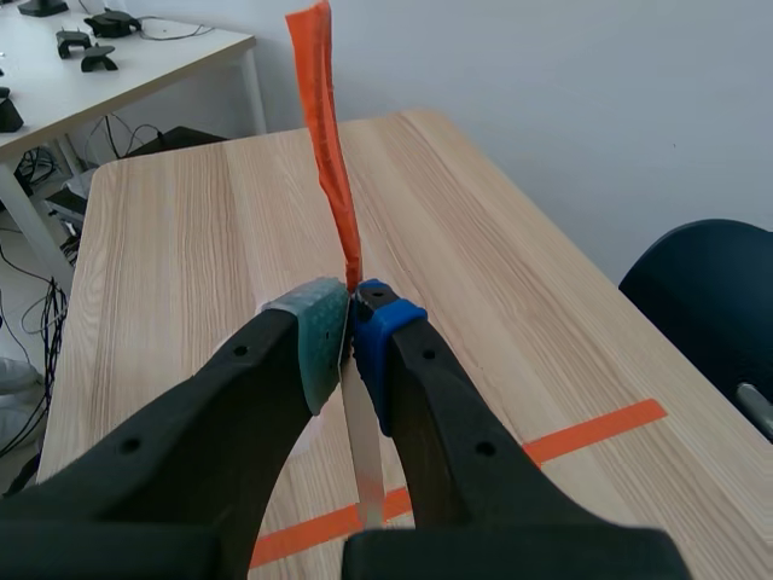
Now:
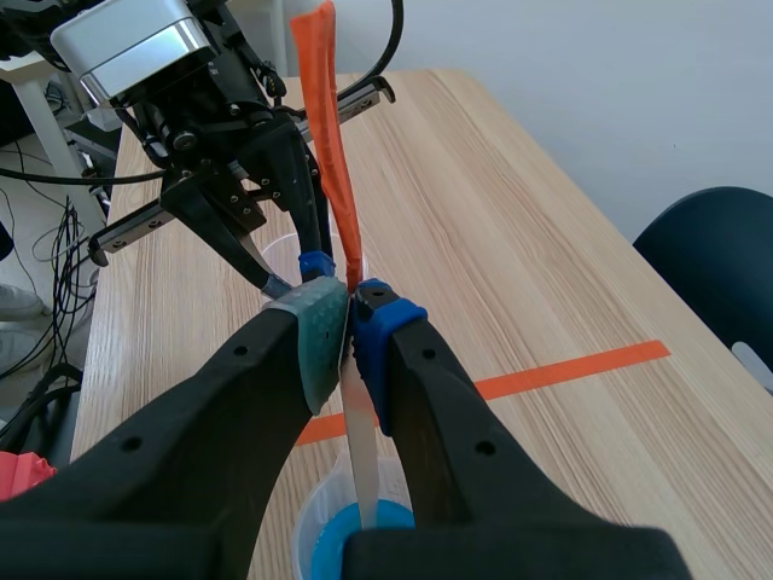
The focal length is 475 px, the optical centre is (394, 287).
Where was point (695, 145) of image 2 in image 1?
[680, 165]
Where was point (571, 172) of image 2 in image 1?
[557, 199]
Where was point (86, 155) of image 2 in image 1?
[68, 224]
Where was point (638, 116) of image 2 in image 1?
[618, 140]
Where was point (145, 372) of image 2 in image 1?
hidden
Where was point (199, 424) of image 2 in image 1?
on the gripper
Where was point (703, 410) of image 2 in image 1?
[708, 480]
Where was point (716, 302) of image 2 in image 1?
[715, 343]
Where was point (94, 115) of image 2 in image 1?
[74, 184]
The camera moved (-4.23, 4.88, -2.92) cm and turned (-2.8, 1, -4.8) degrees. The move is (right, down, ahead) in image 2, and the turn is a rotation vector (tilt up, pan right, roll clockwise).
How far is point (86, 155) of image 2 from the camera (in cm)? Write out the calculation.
Match in image 1: (68, 224)
Lens distortion: small
Corrected for the turn = (68, 224) rotated by (2.8, -1, 4.8) degrees = (60, 171)
Shift in x = 60 - 86 = -26 px
Pixels from centre = 60 - 394 = -334 px
Depth = (focal length × move right - pixels from centre × move ahead) / shift = (475 × (-4.23) - (-334) × (-2.92)) / (-26) = (-2009.25 - 975.28) / (-26) = -2984.53 / (-26) = 114.8 cm
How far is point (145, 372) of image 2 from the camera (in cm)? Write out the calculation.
Match in image 1: hidden, so can't triangulate
Depth by eye ≈ 41.8 cm
